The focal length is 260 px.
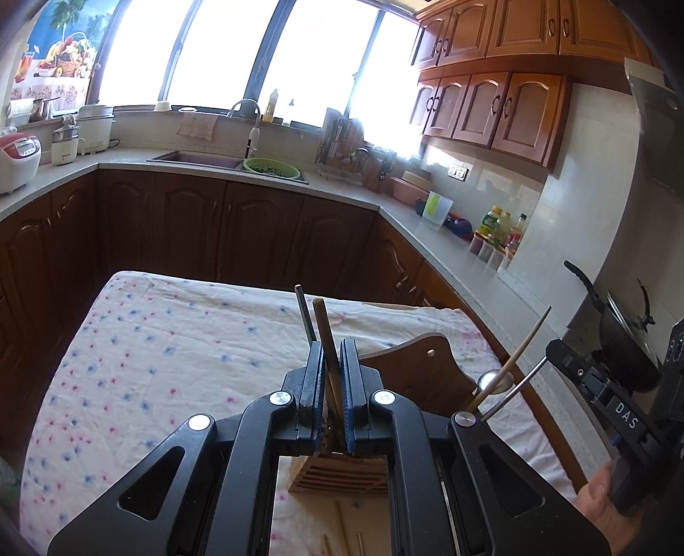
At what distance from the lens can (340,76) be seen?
55.87 inches

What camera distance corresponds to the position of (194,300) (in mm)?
387

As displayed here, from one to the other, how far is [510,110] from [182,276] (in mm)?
1715

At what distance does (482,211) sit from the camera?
3.987 ft

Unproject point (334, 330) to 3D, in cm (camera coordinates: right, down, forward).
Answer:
(1.0, 8.2, 43.2)

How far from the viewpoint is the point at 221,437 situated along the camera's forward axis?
0.198ft

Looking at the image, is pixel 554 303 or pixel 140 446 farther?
pixel 554 303

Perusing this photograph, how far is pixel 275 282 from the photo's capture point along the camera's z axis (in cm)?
134.3

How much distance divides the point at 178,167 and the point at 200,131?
0.563 metres

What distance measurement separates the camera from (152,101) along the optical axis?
47.52 inches

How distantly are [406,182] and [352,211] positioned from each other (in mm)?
550

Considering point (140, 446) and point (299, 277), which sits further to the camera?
point (299, 277)

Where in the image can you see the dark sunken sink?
(195, 159)

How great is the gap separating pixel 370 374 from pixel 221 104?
1926 mm

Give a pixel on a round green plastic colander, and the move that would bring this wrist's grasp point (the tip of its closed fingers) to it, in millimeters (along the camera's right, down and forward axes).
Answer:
[271,167], offset (-298, -619, 1121)

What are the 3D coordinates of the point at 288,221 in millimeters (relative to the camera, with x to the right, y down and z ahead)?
(-186, -271, 1185)

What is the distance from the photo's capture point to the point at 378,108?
62.42 inches

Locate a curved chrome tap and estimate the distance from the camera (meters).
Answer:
[255, 130], 1.272 meters

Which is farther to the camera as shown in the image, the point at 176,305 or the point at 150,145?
the point at 150,145

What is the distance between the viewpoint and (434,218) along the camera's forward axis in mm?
1154
